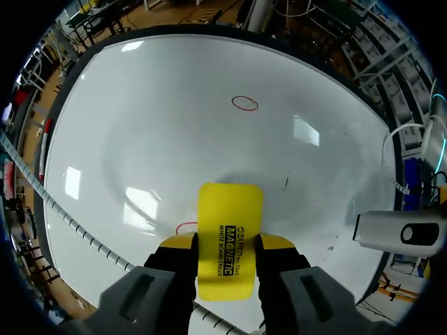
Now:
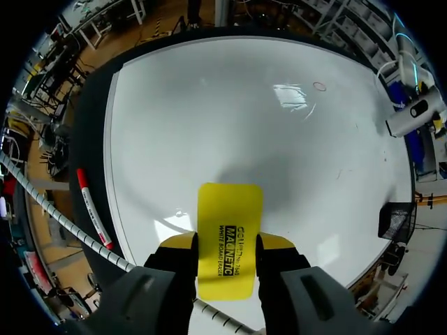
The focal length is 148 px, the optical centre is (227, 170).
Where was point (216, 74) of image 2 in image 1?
[130, 73]
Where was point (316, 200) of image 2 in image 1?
[137, 232]
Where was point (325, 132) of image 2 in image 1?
[195, 165]
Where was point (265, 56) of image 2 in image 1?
[194, 57]
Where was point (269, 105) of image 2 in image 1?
[143, 112]
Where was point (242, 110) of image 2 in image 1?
[119, 113]
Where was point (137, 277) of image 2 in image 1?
on the gripper
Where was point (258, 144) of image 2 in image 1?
[110, 148]
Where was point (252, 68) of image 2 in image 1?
[163, 70]
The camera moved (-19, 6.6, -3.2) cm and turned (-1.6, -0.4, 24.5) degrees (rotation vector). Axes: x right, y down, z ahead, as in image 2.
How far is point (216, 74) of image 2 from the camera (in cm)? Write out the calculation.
Same point in image 1: (130, 73)
Lens distortion: too large to triangulate
Depth ≈ 19.1 cm
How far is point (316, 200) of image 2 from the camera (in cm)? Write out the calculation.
Same point in image 1: (137, 232)
Lens distortion: too large to triangulate
Depth ≈ 17.6 cm
